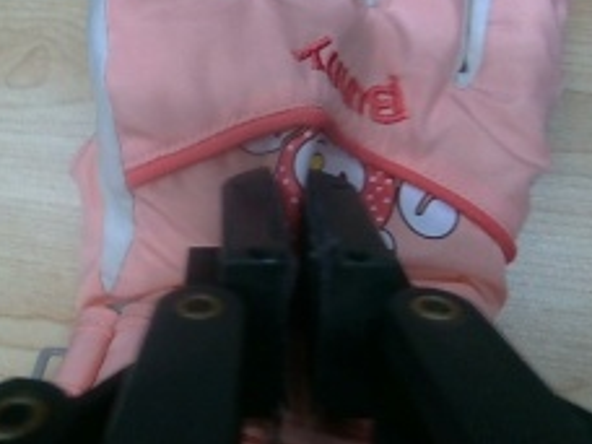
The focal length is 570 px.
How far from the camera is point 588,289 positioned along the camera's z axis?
0.133 metres

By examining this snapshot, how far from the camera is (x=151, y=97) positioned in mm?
99

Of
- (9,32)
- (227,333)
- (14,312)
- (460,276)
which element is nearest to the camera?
(227,333)

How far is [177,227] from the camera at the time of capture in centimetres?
10.2

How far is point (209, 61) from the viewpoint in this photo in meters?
0.102

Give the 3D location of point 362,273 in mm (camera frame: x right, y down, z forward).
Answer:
(8, 7, 77)

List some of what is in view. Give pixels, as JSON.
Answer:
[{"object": "pink glove", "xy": [302, 40]}]

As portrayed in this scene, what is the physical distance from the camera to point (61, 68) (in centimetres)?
14.9

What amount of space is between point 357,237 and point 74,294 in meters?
0.078

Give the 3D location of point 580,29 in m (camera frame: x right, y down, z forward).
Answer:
(0.074, -0.051, 0.155)

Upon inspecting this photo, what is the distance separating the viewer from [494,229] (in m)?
0.102

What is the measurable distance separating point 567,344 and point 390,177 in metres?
0.058

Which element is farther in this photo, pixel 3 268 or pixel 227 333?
pixel 3 268

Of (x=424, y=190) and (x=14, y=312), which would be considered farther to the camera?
(x=14, y=312)

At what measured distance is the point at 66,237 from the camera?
0.133 m

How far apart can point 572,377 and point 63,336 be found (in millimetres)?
109

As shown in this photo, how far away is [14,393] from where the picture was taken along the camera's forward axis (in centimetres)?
5.9

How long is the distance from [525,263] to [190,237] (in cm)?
7.8
